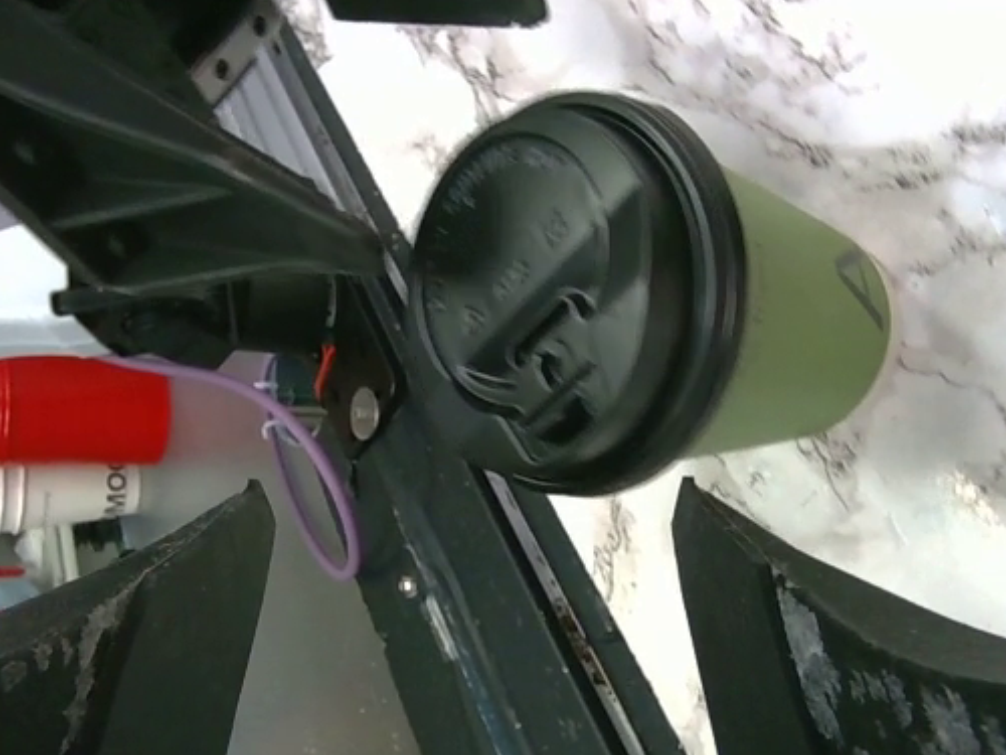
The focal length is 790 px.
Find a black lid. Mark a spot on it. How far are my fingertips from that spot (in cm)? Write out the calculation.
Where the fingertips would meet: pixel (470, 513), depth ≈ 14.9 cm
Black lid: pixel (574, 303), depth ≈ 16.2 cm
Forward = object depth − fingertip depth = 16.2 − 14.9 = 1.3 cm
Right of the fingertips ≈ 2.1 cm
Down from the fingertips ≈ -4.1 cm
Straight-line distance = √(forward² + right² + down²) = √(1.3² + 2.1² + (-4.1)²) = 4.8 cm
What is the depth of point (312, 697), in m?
0.507
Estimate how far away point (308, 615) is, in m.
0.513
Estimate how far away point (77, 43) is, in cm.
15.4
